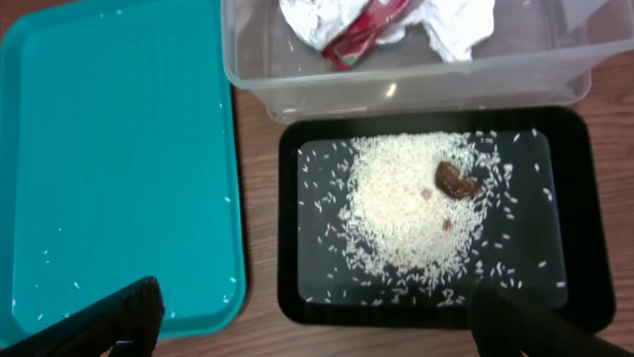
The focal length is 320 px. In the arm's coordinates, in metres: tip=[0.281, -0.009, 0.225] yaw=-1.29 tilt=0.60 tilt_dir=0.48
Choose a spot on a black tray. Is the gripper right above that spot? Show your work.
Black tray: at (562, 241)
Where the gripper would land: (345, 248)
Error right in the picture: about 0.198 m
Error up in the picture: about 0.009 m
Picture right, in the arm's axes = (cos(yaw), sin(yaw)) = (cos(-1.29), sin(-1.29)) = (0.277, -0.961)
Picture up, in the arm's axes = (-sin(yaw), cos(yaw)) = (0.961, 0.277)
Move = error right * picture right + error up * picture up = 0.198 * (0.277, -0.961) + 0.009 * (0.961, 0.277) = (0.063, -0.188) m
New position = tip + move = (0.281, -0.009) + (0.063, -0.188) = (0.344, -0.197) m
Distance to move = sqrt(0.063^2 + (-0.188)^2) = 0.198 m
Lined up (within 0.02 m)? 0.198 >= 0.02, so no
